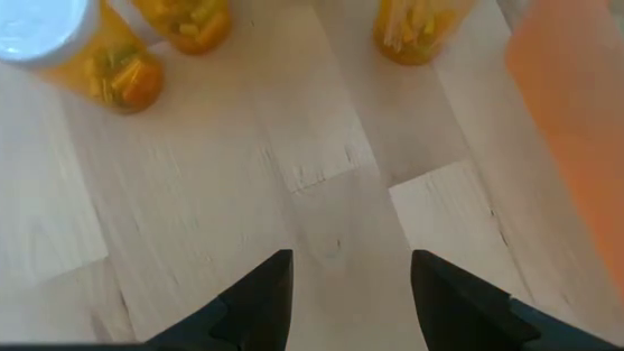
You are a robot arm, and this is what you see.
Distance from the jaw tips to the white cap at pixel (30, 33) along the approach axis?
3.3cm
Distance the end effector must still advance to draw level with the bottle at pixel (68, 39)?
3.4cm
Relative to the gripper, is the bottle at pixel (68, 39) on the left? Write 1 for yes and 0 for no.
1
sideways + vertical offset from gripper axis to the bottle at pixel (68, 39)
9.4cm to the left, then 6.4cm up
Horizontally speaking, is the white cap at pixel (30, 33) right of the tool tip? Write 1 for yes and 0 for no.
0
